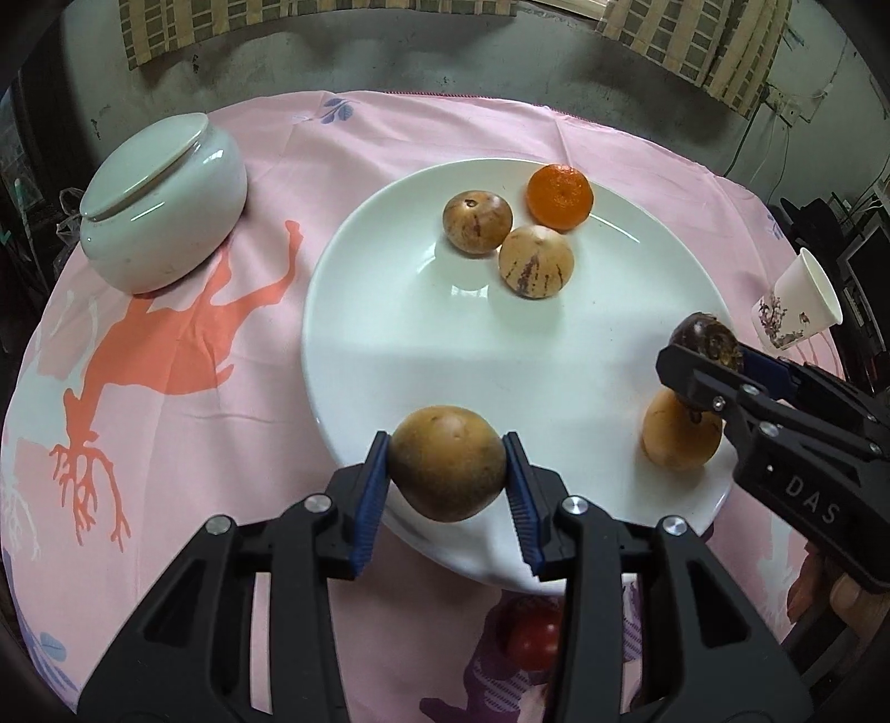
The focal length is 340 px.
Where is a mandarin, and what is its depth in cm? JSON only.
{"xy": [559, 196], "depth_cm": 19.3}
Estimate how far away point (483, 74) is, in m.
0.59
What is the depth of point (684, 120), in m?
0.59
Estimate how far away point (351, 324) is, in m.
0.16
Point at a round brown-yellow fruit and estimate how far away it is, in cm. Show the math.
Location: (445, 445)
Edges: (389, 464), (505, 464)
Apparent size = 505 − 389 = 116 px
True size ≈ 3.7 cm
Depth = focal length × true size ÷ apparent size = 340 × 3.7 ÷ 116 = 10.8 cm
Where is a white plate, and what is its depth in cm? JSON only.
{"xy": [390, 345], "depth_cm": 16.5}
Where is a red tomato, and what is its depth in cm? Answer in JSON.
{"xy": [532, 637], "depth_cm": 9.7}
